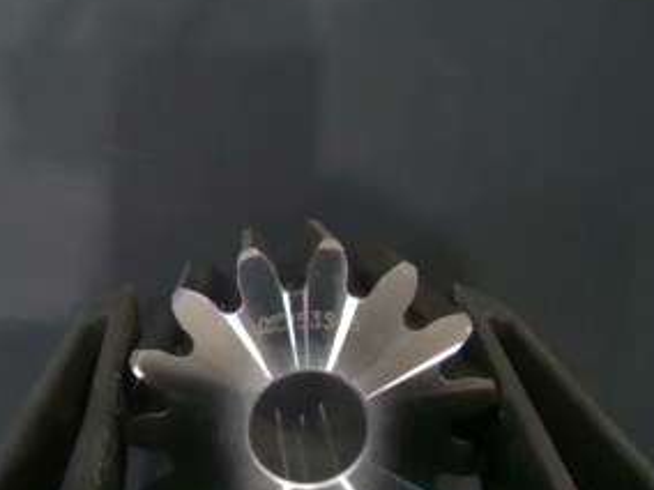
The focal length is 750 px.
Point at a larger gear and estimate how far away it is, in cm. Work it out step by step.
Pixel: (307, 419)
Opposite edges: (162, 350), (445, 473)
Size in pixels = sqrt((445 - 162)^2 + (473 - 350)^2) = 309 px
Real size: about 4.1 cm
Distance from the camera = focal length * real size / size in pixels = 750 * 4.1 / 309 = 10.0 cm
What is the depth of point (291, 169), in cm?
15.7
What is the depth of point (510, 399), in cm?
9.3
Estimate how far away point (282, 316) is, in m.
0.097
